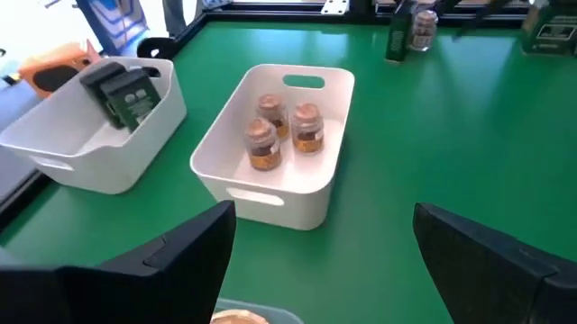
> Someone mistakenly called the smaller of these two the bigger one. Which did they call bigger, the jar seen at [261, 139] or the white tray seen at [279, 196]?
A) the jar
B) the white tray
A)
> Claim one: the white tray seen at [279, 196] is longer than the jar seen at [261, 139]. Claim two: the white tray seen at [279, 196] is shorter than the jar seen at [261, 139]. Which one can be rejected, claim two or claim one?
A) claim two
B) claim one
A)
